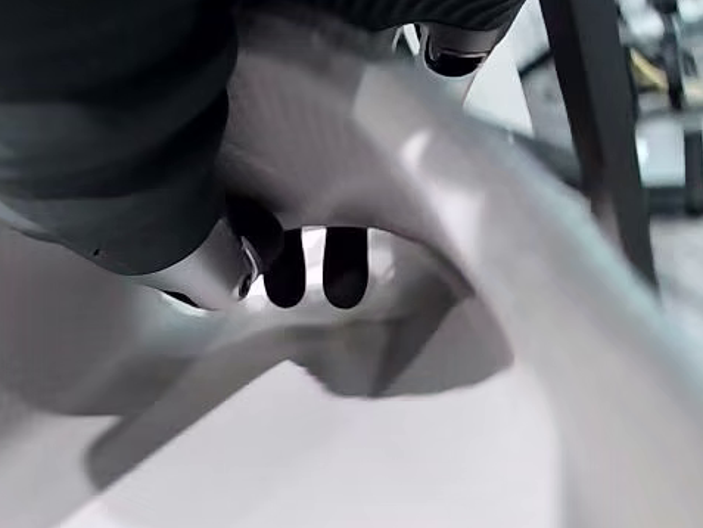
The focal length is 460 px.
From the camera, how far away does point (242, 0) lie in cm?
7.4

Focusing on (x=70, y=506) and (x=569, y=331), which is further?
(x=70, y=506)

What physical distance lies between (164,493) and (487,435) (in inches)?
2.98

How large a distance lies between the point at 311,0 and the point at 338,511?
0.323ft

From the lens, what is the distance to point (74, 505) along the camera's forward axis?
112 mm

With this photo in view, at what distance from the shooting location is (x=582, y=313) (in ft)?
0.239

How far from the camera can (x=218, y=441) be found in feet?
0.389

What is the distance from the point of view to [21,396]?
0.413ft

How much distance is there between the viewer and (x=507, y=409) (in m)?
0.093

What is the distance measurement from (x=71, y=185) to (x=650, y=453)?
3.44 inches

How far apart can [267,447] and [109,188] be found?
0.076 m

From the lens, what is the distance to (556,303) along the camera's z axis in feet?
0.243

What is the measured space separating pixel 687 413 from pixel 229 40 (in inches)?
3.22

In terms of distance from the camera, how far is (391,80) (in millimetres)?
82

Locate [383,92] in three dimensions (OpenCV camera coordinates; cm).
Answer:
(0.6, -3.0, 8.2)

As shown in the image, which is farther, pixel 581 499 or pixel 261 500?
pixel 261 500

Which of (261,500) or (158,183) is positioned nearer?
(158,183)

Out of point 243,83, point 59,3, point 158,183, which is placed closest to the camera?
point 59,3

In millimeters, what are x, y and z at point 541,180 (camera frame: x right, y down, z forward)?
(31, -14, 79)

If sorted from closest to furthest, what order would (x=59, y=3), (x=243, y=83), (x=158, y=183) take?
(x=59, y=3)
(x=158, y=183)
(x=243, y=83)

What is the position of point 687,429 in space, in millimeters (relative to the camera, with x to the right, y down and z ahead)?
(46, 23, 67)

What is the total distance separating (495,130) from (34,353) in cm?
14.6

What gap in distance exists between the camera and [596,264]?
0.075 m
